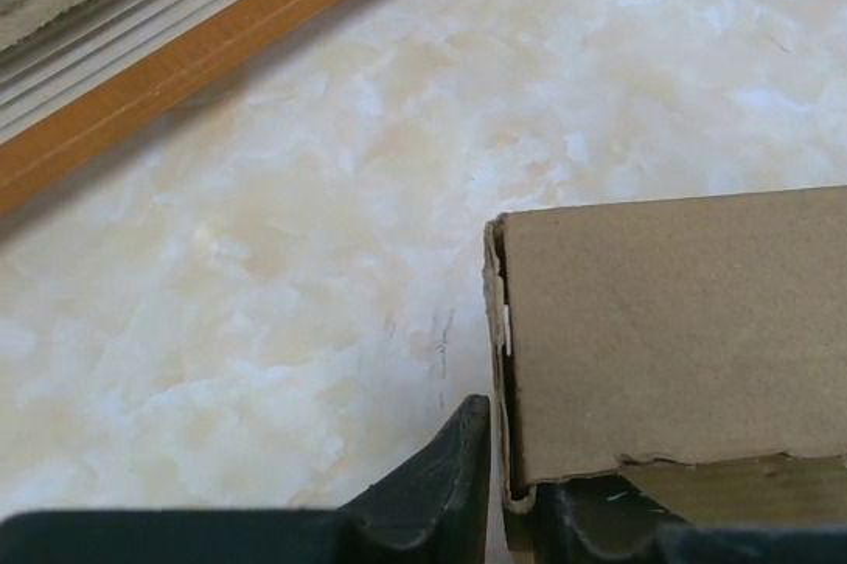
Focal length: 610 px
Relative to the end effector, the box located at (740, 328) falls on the right.
